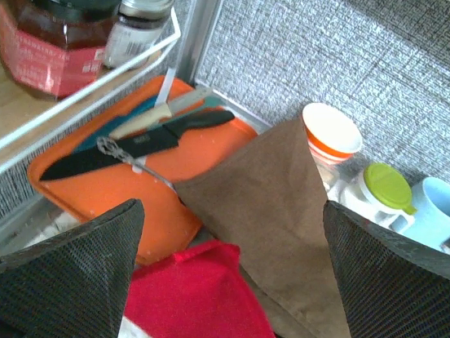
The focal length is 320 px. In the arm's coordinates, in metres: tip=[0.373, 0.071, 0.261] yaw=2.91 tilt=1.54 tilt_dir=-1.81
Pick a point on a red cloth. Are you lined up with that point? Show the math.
Red cloth: at (191, 300)
Spot straight below the gripper: (150, 318)
Offset right in the image ~ 0.037 m
Offset up in the image ~ 0.017 m
Image right, in the arm's axes = (cos(yaw), sin(yaw)) = (cos(2.91), sin(2.91)) = (-0.973, 0.230)
Image up, in the arm's axes = (-sin(yaw), cos(yaw)) = (-0.230, -0.973)
Move = offset right * image right + offset up * image up = 0.037 * (-0.973, 0.230) + 0.017 * (-0.230, -0.973) = (-0.040, -0.008) m
Goal = tip + move = (0.373, 0.071) + (-0.040, -0.008) = (0.333, 0.063) m
Length of the move = sqrt((-0.040)**2 + (-0.008)**2) = 0.041 m
Lined up (within 0.02 m)? 0.041 >= 0.02, so no
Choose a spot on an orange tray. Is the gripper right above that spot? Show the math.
Orange tray: at (86, 195)
Spot straight below the gripper: (150, 318)
Offset right in the image ~ -0.099 m
Offset up in the image ~ 0.142 m
Image right, in the arm's axes = (cos(yaw), sin(yaw)) = (cos(2.91), sin(2.91)) = (-0.973, 0.230)
Image up, in the arm's axes = (-sin(yaw), cos(yaw)) = (-0.230, -0.973)
Move = offset right * image right + offset up * image up = -0.099 * (-0.973, 0.230) + 0.142 * (-0.230, -0.973) = (0.064, -0.161) m
Goal = tip + move = (0.373, 0.071) + (0.064, -0.161) = (0.437, -0.090) m
Length of the move = sqrt(0.064**2 + (-0.161)**2) = 0.173 m
Lined up (within 0.02 m)? 0.173 >= 0.02, so no
